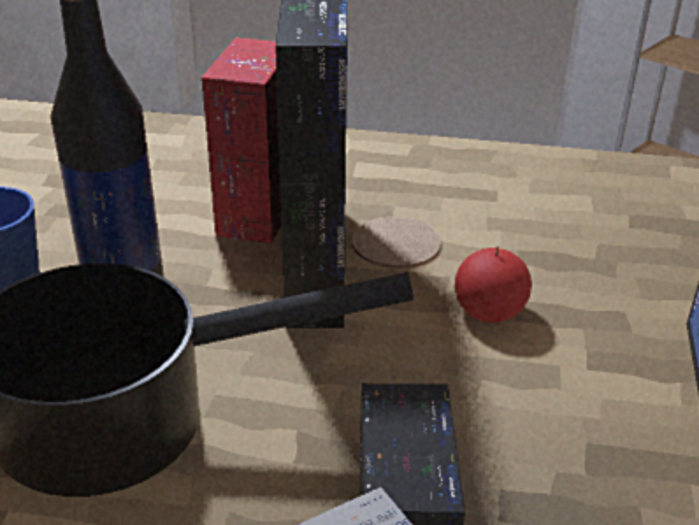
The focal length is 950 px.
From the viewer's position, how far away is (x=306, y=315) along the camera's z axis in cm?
70.6

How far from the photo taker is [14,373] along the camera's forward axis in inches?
30.35

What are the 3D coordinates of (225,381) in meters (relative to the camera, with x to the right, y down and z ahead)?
(-0.105, 0.101, 0.795)

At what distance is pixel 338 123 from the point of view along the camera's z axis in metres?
0.742

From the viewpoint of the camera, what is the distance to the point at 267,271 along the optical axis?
93.1cm

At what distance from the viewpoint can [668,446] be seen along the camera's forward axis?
740mm

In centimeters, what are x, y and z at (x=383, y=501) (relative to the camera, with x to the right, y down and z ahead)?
(1.8, 12.8, 50.1)

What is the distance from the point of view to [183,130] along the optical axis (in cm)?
117.9

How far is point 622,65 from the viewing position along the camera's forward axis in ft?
8.183

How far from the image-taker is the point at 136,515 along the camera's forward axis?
0.674 metres

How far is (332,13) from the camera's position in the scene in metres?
0.762
